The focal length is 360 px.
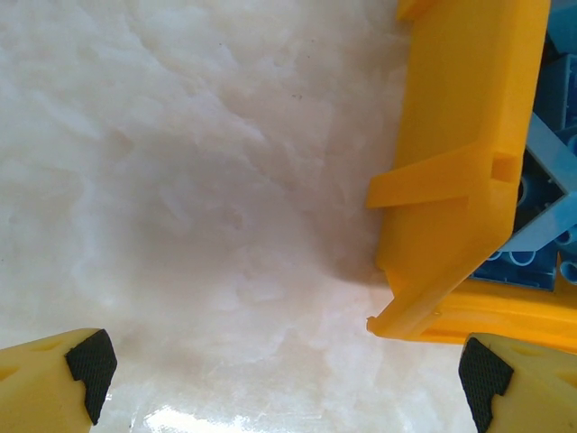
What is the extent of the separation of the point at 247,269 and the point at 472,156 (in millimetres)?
96

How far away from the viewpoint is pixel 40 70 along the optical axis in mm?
140

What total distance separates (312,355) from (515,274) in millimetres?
92

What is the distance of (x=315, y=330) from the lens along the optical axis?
15.6 centimetres

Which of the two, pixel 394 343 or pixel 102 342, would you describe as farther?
pixel 394 343

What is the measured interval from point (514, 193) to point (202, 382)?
13.2cm

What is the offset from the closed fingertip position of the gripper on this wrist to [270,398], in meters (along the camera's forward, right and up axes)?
(0.058, -0.006, -0.043)

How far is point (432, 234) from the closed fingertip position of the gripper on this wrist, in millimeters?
57

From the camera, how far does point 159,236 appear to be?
0.146 meters

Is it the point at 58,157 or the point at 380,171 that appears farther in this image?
the point at 380,171

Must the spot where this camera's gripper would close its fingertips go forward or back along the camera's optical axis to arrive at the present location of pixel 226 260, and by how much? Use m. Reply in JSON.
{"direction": "forward", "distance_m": 0.057}

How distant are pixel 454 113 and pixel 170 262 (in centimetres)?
11.9

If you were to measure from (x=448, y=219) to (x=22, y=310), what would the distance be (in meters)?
0.156

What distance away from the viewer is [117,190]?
0.144 m

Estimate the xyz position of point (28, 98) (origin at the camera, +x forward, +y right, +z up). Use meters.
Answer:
(0.139, -0.100, 0.048)

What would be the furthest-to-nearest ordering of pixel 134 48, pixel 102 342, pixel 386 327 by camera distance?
pixel 134 48 > pixel 386 327 > pixel 102 342

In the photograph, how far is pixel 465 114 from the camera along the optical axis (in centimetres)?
10.7

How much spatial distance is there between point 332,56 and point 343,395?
15.4 cm

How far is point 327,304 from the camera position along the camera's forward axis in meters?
0.158

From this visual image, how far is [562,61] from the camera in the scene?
14.9 centimetres

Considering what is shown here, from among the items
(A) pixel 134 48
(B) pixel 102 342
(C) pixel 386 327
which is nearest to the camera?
(B) pixel 102 342

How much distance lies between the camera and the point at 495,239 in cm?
8.6

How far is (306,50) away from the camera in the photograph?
0.526 ft

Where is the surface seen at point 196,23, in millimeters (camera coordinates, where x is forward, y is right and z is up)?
(152, -37, 85)

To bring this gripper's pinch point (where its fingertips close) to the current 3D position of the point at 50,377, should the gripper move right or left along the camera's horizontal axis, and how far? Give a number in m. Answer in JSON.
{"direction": "left", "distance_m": 0.048}

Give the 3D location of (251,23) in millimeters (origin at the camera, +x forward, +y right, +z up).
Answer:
(156, -14, 87)

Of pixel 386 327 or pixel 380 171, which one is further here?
pixel 380 171
